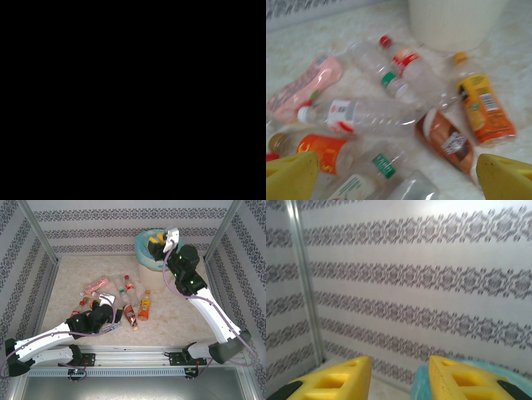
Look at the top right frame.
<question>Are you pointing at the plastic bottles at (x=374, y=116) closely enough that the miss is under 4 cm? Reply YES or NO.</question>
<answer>NO.</answer>
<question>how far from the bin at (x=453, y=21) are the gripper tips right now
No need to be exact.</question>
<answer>I'd put it at 34 cm.</answer>
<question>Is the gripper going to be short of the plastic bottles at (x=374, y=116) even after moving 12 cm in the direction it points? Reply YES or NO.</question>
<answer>YES.</answer>
